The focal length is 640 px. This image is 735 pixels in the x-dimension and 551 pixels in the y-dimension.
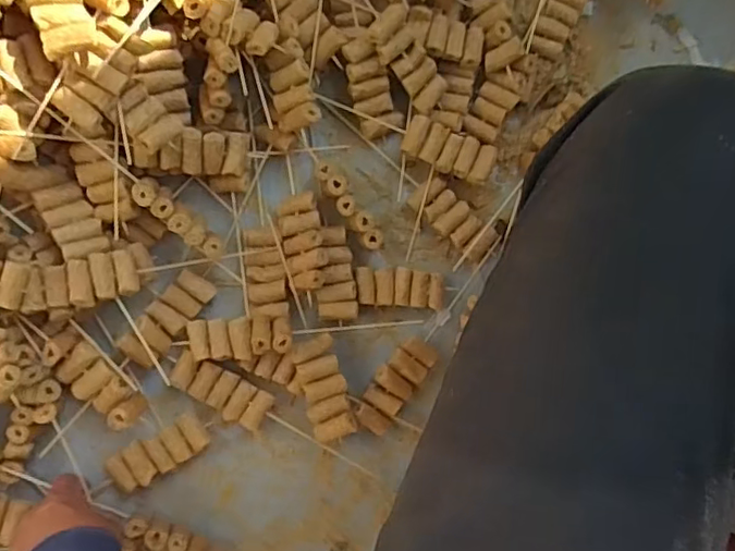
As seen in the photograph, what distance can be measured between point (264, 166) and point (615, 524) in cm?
46.7

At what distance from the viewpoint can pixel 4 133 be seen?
0.53 metres

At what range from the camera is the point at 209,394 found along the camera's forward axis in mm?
611

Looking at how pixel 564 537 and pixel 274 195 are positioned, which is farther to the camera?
pixel 274 195

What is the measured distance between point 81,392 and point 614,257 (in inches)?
18.99

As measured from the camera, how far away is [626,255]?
0.852 ft

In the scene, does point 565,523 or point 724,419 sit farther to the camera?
point 724,419

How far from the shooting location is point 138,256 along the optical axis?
23.24 inches

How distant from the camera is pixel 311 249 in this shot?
59.8 cm

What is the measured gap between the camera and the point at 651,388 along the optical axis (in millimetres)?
255

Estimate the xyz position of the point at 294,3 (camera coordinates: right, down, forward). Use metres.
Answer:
(-0.065, -0.245, 0.581)

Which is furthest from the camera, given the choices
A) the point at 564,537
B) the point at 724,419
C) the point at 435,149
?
the point at 435,149

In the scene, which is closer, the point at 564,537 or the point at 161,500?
the point at 564,537

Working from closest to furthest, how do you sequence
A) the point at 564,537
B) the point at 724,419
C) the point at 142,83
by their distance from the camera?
the point at 564,537 → the point at 724,419 → the point at 142,83

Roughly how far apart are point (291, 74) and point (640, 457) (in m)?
0.45

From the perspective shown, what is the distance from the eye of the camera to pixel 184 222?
1.881ft

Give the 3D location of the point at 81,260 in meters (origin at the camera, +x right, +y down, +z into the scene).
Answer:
(-0.243, -0.013, 0.560)

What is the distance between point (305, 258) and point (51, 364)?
232mm

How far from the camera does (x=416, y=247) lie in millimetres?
633

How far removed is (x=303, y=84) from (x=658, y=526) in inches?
18.08

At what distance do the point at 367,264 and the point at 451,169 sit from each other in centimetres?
12.3

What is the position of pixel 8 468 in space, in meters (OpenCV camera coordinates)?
(-0.312, 0.168, 0.577)

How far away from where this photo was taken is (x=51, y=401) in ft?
1.86
